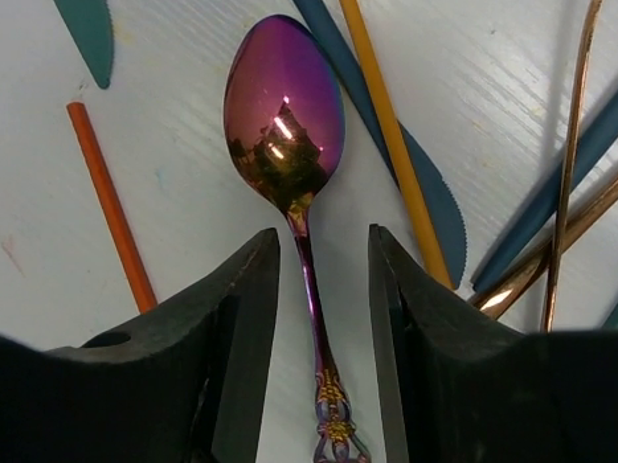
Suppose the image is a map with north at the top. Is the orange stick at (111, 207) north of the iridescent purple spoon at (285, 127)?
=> No.
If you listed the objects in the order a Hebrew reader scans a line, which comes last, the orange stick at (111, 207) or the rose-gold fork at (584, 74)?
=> The orange stick.
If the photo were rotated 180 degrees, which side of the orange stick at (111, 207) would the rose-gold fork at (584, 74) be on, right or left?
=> Left.
